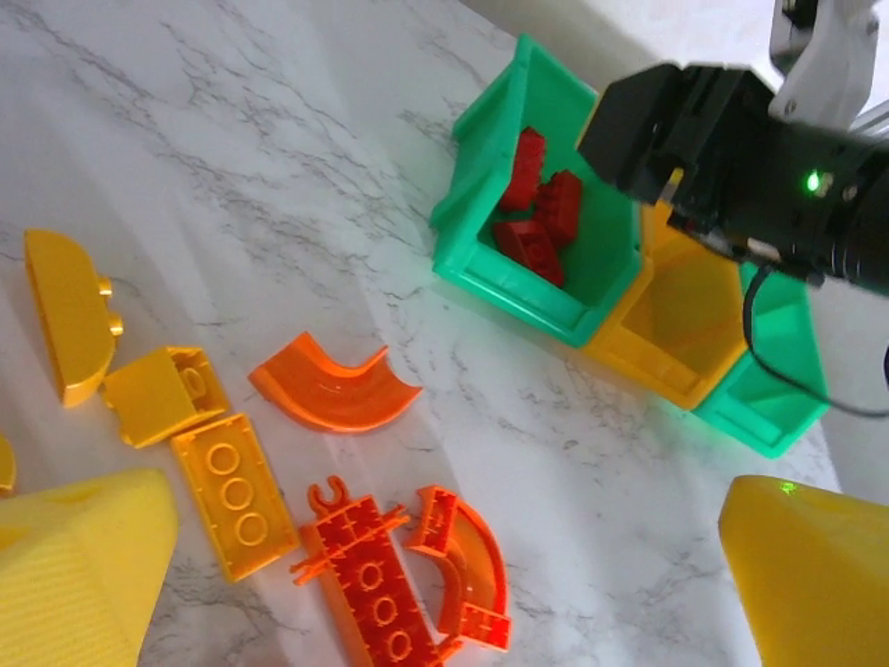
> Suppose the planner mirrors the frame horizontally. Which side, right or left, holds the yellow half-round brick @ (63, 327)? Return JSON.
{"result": "right"}
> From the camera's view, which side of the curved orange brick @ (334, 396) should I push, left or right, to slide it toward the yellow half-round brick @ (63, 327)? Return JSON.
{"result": "right"}
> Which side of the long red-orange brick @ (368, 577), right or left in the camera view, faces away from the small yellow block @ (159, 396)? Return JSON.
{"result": "right"}
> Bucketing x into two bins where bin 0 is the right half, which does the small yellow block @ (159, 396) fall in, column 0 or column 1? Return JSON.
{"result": "column 1"}
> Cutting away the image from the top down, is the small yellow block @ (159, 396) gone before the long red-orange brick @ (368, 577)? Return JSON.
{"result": "yes"}
